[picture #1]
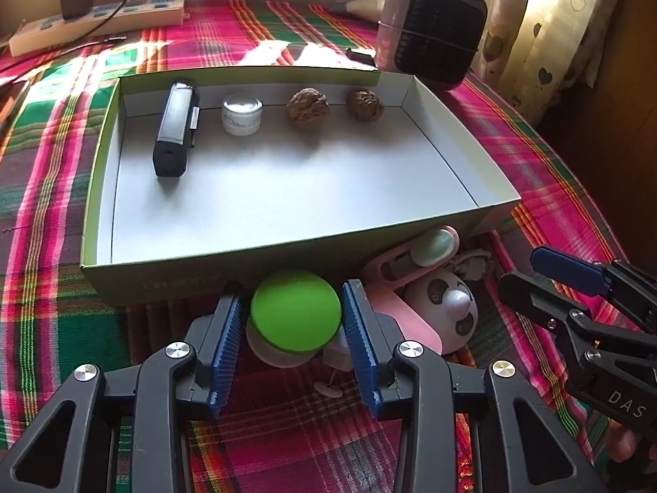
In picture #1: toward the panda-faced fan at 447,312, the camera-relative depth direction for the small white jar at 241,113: closer
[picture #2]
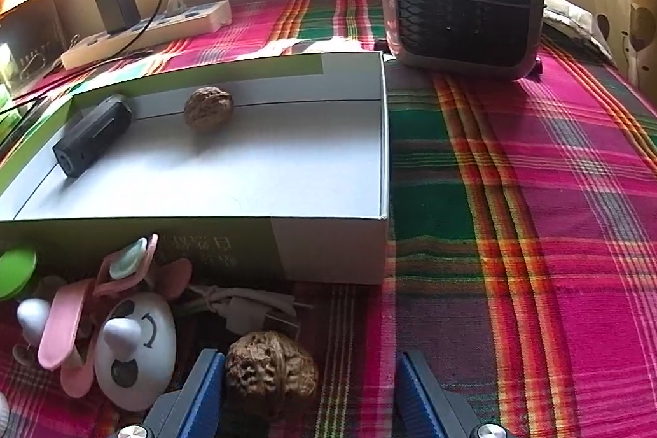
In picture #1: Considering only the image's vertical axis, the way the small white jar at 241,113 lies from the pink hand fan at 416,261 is up.
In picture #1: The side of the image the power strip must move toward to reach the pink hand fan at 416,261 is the right.
